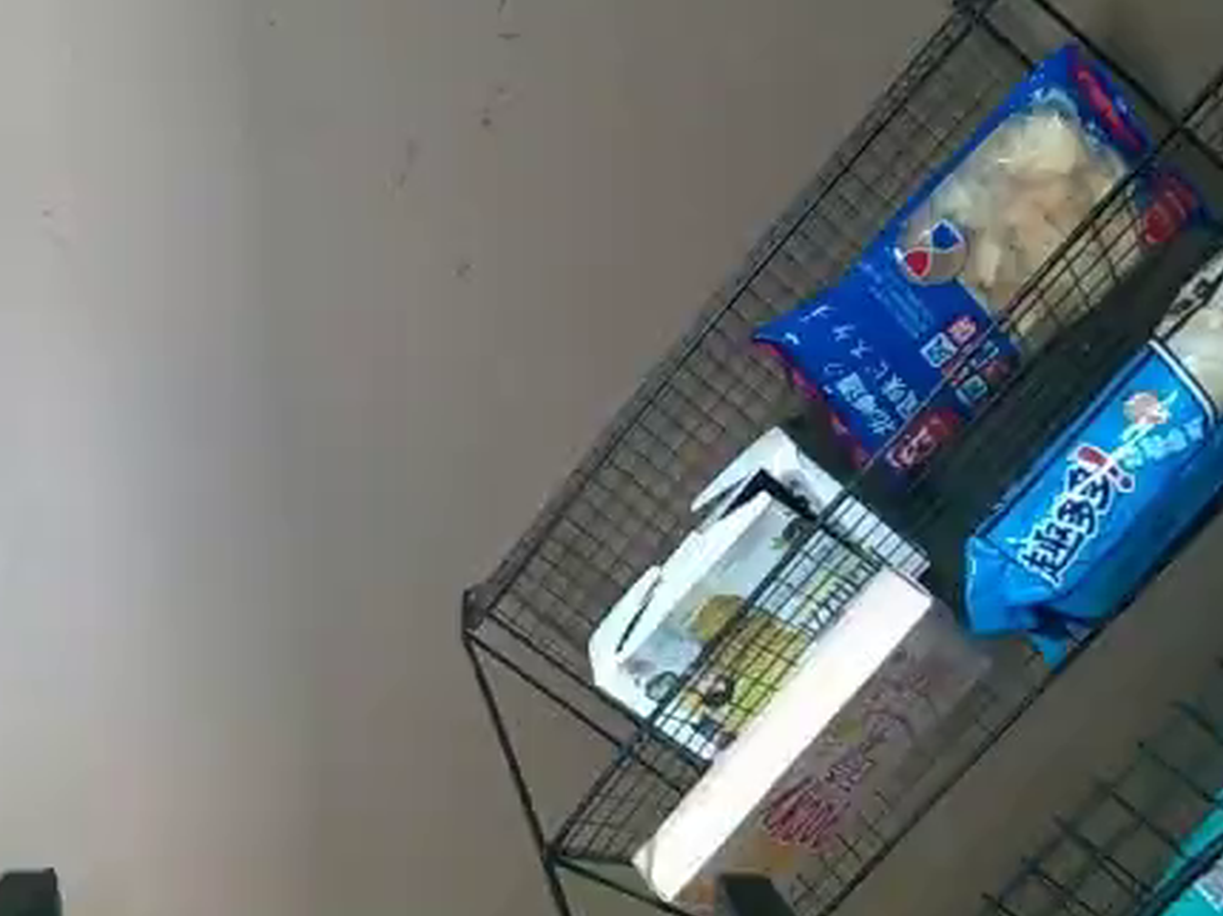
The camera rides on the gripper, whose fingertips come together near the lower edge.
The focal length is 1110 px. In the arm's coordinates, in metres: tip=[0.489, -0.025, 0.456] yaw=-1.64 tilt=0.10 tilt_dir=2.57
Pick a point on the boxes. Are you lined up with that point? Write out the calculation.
Boxes: pixel (794, 689)
Going straight down, the gripper lands at: (482, 431)
Offset right in the picture: about 0.122 m
Offset up in the picture: about -0.071 m
Picture right, in the arm's axes = (cos(yaw), sin(yaw)) = (cos(-1.64), sin(-1.64)) = (-0.069, -0.998)
Picture up, in the arm's axes = (-sin(yaw), cos(yaw)) = (0.998, -0.069)
Move = offset right * picture right + offset up * picture up = 0.122 * (-0.069, -0.998) + (-0.071) * (0.998, -0.069) = (-0.079, -0.117) m
New position = tip + move = (0.489, -0.025) + (-0.079, -0.117) = (0.410, -0.142) m
Distance to move = sqrt((-0.079)^2 + (-0.117)^2) = 0.141 m
Lined up (within 0.02 m)? 0.141 >= 0.02, so no
